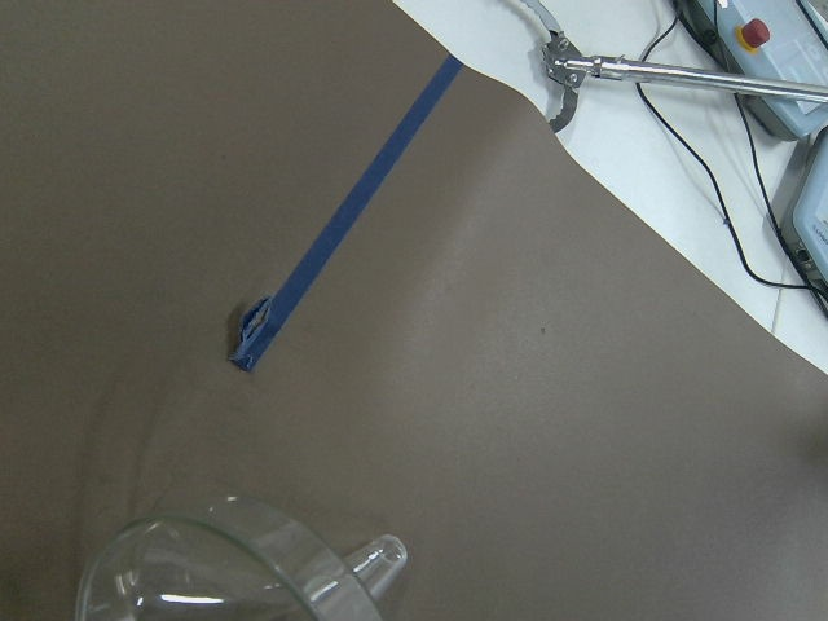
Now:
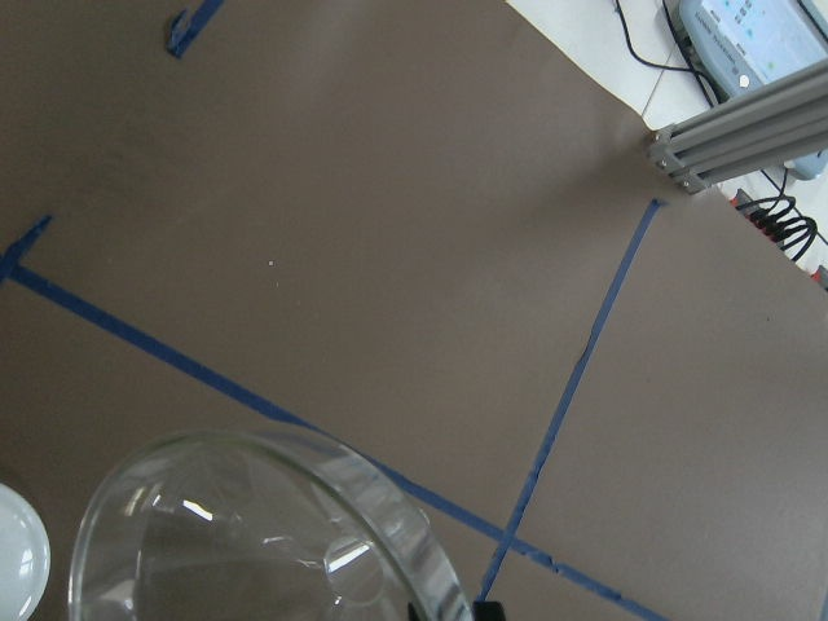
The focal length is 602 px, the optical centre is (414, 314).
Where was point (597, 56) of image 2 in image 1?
[715, 277]
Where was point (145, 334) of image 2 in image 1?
out of view
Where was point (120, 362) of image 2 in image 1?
out of view
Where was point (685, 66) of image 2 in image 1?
[800, 283]
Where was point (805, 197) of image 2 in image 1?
out of view
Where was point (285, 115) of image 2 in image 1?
[409, 448]
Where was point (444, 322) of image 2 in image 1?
out of view
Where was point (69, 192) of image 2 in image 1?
out of view
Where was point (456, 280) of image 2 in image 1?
out of view
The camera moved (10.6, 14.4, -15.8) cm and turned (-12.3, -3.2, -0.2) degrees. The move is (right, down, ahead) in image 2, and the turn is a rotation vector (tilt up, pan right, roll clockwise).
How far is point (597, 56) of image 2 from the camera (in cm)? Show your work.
Same point in image 1: (715, 277)
Lens distortion: small
Corrected for the turn = (715, 277) rotated by (12.3, 3.2, 0.2) degrees = (771, 141)
Parallax in x = 771 - 597 = 174 px
Pixels from centre = 771 - 414 = 357 px
Depth = (focal length × move right - pixels from centre × move ahead) / parallax = (602 × 10.6 - 357 × (-15.8)) / 174 = (6381.2 - (-5640.6)) / 174 = 12021.8 / 174 = 69.1 cm
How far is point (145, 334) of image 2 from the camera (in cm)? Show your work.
Same point in image 1: out of view, so can't triangulate
Estimated depth ≈ 38.5 cm
